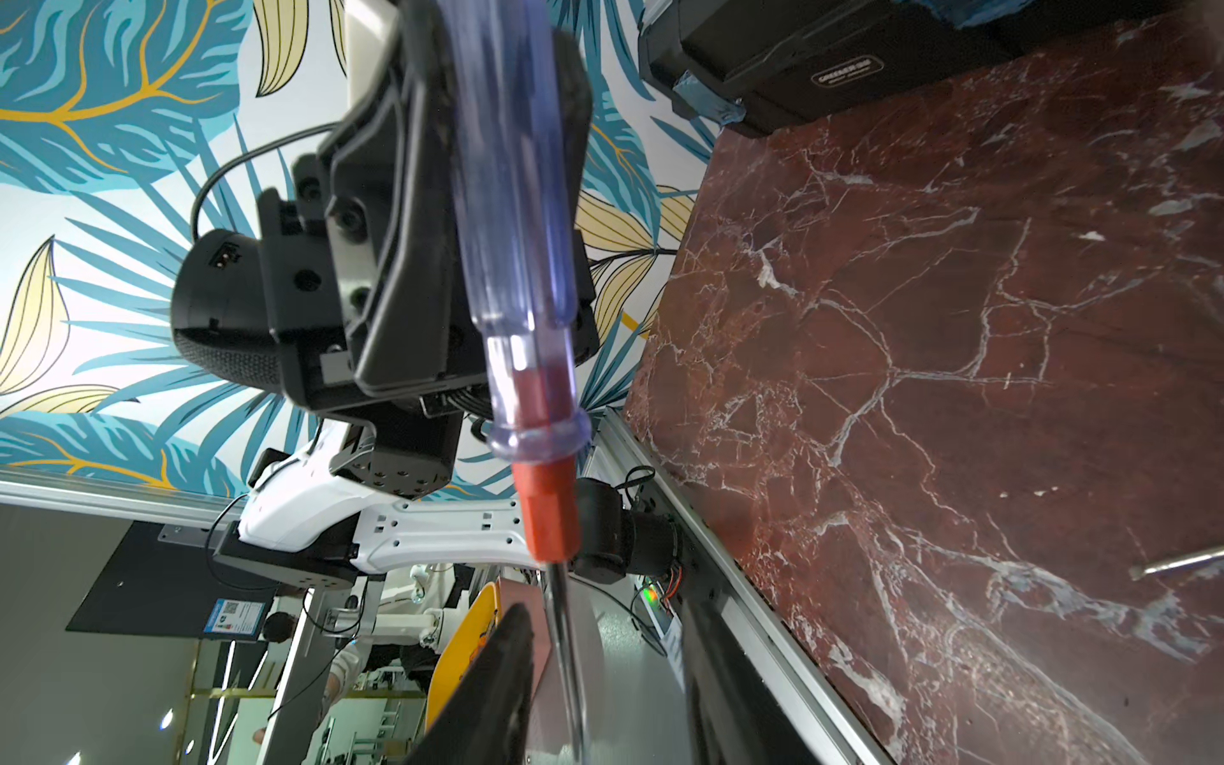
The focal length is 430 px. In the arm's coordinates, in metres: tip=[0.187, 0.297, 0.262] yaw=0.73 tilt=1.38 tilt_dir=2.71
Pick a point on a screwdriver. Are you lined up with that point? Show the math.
Screwdriver: at (512, 200)
Going straight down, the gripper lands at: (1136, 681)
Offset right in the image ≈ 0.050 m (measured in the arm's xy plane; from this camera angle, the point appears left of the landing spot)
Offset up in the image ≈ 0.049 m
Image right, in the arm's axes = (cos(yaw), sin(yaw)) = (cos(0.73), sin(0.73)) = (0.745, 0.667)
Image up, in the arm's axes = (-sin(yaw), cos(yaw)) = (-0.667, 0.745)
Move = offset right × image right + offset up × image up = 0.050 × (0.745, 0.667) + 0.049 × (-0.667, 0.745) = (0.005, 0.070) m
Target = tip + move = (0.187, 0.297) + (0.005, 0.070) = (0.192, 0.367) m
Length of the move = √(0.005² + 0.070²) = 0.070 m
Lined up (within 0.02 m)? 0.070 ≥ 0.02, so no
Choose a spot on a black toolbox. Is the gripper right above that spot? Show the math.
Black toolbox: at (758, 65)
Going straight down, the gripper lands at: (1136, 681)
Offset right in the image ≈ 0.029 m (measured in the arm's xy plane; from this camera angle, the point appears left of the landing spot)
Offset up in the image ≈ 0.400 m
Image right, in the arm's axes = (cos(yaw), sin(yaw)) = (cos(0.73), sin(0.73)) = (0.745, 0.667)
Image up, in the arm's axes = (-sin(yaw), cos(yaw)) = (-0.667, 0.745)
Move = offset right × image right + offset up × image up = 0.029 × (0.745, 0.667) + 0.400 × (-0.667, 0.745) = (-0.245, 0.317) m
Target = tip + move = (0.187, 0.297) + (-0.245, 0.317) = (-0.058, 0.614) m
Length of the move = √((-0.245)² + 0.317²) = 0.401 m
Lined up (within 0.02 m)? 0.401 ≥ 0.02, so no
